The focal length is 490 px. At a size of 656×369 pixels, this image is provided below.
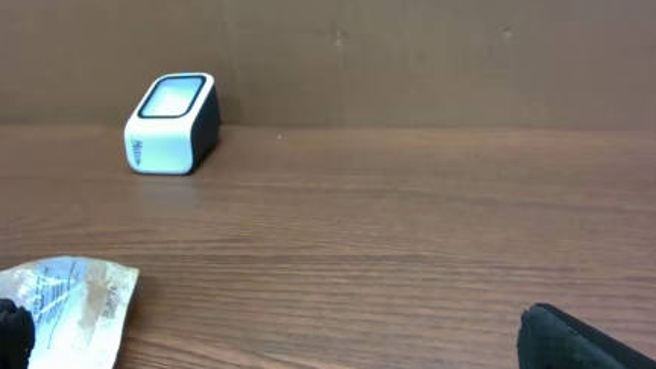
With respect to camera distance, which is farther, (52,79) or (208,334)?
(52,79)

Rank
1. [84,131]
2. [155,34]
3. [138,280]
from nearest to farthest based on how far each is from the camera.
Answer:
[138,280] < [155,34] < [84,131]

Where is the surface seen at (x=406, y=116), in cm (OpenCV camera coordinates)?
(9.7, -8.7, 62.7)

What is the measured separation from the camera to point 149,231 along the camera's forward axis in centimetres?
47.3

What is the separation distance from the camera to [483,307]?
1.176 feet

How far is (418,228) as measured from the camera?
1.456ft

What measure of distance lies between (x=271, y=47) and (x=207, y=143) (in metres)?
0.150

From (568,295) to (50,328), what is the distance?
351 millimetres

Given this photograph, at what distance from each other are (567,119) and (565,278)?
0.880 ft

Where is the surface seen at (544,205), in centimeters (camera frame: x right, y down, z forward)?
(19.1, 1.8, 45.8)

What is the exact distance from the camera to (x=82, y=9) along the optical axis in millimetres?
676

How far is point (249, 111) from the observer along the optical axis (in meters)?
0.683

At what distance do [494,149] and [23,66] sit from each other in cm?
73.5

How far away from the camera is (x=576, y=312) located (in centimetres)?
34.9

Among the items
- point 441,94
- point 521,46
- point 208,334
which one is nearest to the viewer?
point 208,334

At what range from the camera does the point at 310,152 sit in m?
0.594

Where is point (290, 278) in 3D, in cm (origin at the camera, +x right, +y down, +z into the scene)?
(-3.1, 7.5, 40.0)

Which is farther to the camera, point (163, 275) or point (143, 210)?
point (143, 210)

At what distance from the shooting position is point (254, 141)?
0.636m

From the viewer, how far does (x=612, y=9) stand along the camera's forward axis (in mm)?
513

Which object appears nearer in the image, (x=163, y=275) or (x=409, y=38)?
(x=163, y=275)

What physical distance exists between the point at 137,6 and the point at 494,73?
47.7cm

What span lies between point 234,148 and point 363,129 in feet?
0.550
